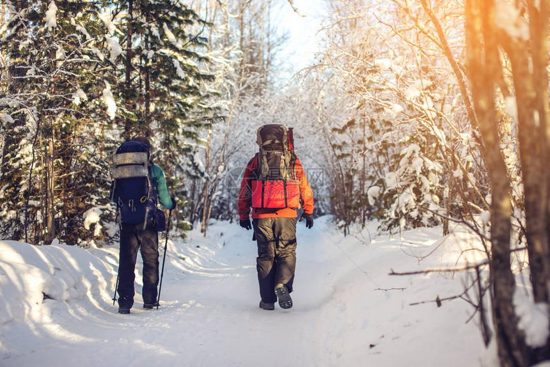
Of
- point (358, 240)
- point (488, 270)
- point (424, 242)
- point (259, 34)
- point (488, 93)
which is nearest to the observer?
point (488, 93)

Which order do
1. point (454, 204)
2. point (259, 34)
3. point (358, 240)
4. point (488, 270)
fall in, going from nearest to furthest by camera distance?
point (488, 270) → point (454, 204) → point (358, 240) → point (259, 34)

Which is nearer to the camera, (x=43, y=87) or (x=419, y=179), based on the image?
(x=43, y=87)

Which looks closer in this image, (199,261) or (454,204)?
(454,204)

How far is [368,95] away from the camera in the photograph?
13.9ft

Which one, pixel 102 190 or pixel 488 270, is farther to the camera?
pixel 102 190

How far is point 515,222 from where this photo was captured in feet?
11.4

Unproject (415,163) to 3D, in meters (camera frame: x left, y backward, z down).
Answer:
(-2.64, -7.22, -0.37)

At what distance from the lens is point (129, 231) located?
4.61 meters

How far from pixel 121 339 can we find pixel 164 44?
6976 millimetres

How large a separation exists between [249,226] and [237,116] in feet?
40.0

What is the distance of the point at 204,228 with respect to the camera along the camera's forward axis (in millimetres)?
12609

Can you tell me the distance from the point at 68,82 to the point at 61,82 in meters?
0.68

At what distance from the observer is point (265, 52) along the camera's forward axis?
29.7 m

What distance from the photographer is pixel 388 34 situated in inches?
218

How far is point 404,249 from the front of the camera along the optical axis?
5152mm

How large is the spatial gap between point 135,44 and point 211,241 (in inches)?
240

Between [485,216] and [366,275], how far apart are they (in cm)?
246

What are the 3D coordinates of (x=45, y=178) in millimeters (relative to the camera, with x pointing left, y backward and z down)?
(3878, -6477, -92)

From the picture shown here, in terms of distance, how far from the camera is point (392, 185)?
7.31 meters

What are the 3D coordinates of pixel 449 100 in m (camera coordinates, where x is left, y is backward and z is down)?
(-3.31, -7.29, -1.59)

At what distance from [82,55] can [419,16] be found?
5315 millimetres

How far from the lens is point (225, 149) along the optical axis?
48.9ft
